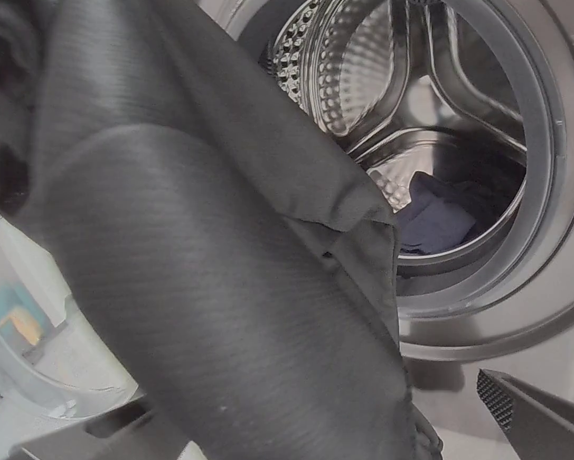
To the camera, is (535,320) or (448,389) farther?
(448,389)

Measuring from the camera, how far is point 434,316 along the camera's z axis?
22.8 cm

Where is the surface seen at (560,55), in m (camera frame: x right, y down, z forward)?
(0.129, -0.090, 0.078)

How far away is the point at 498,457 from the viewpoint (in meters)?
0.251

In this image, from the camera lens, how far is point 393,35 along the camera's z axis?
34.9cm

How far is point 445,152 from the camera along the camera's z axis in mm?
397

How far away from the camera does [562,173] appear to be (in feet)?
0.336

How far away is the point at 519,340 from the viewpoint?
0.171 m

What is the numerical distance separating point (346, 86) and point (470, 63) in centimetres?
21.8

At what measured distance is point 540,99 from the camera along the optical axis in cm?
9.4

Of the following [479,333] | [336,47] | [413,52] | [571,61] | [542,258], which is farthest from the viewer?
[336,47]

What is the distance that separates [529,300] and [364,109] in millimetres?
413

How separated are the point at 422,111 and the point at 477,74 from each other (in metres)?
0.104

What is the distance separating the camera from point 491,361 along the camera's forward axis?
202mm

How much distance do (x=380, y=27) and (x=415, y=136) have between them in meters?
0.193

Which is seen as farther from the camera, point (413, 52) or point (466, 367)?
point (413, 52)

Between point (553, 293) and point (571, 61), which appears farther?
point (553, 293)

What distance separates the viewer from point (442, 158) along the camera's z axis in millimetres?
406

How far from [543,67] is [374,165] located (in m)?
0.435

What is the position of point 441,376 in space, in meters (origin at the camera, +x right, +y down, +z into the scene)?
(0.178, 0.178, 0.268)

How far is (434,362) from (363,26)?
1.668 feet

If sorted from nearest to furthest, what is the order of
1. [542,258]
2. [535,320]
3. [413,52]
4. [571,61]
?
1. [571,61]
2. [542,258]
3. [535,320]
4. [413,52]

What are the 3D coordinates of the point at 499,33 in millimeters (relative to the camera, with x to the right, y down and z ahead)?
(101, -102, 92)
